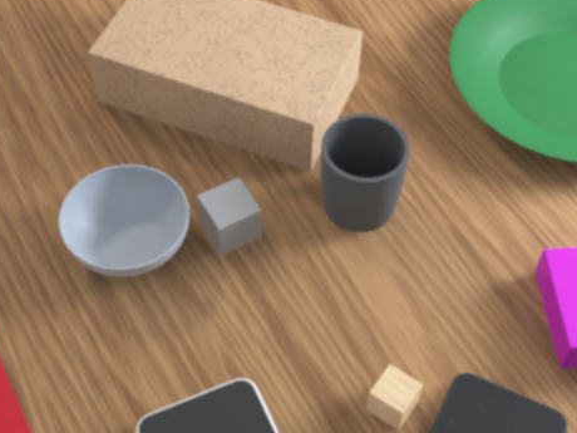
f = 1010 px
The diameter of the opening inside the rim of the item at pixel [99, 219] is 0.082 m.
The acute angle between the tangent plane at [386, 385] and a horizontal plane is 0°.
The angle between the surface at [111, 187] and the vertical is 30°.
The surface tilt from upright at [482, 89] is 60°.
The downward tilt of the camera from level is 54°.
